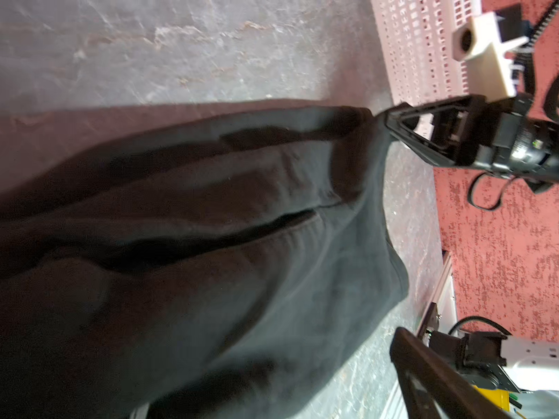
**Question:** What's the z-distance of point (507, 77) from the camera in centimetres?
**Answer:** 23 cm.

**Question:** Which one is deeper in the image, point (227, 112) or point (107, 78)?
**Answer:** Point (227, 112).

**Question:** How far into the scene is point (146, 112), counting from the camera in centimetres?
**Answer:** 15 cm.

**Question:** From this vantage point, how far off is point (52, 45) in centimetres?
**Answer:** 12 cm.

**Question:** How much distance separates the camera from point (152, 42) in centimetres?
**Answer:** 16 cm.

